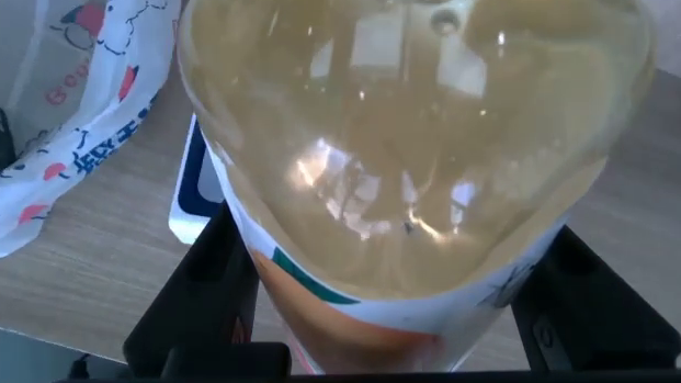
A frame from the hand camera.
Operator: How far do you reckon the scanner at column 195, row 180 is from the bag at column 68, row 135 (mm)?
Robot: They're about 87 millimetres apart.
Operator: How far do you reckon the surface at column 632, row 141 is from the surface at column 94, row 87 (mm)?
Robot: They're about 572 millimetres apart.
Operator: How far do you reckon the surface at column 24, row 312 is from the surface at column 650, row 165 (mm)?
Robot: They're about 652 millimetres apart.
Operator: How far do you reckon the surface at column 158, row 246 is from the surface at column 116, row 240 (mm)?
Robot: They're about 33 millimetres apart.
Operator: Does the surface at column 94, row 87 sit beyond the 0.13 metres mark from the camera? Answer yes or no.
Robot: Yes
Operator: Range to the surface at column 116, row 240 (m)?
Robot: Its depth is about 0.293 metres.
